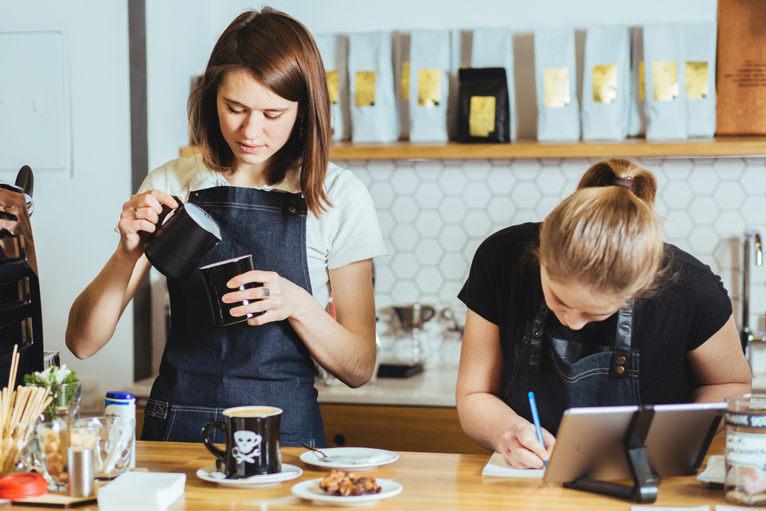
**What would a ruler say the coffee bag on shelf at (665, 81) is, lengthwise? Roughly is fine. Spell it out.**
One foot.

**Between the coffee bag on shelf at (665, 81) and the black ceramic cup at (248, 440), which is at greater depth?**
The coffee bag on shelf.

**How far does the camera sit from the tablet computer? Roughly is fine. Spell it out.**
Five feet.

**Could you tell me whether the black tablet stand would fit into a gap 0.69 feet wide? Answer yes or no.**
Yes.

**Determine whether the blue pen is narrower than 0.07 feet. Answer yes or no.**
Yes.

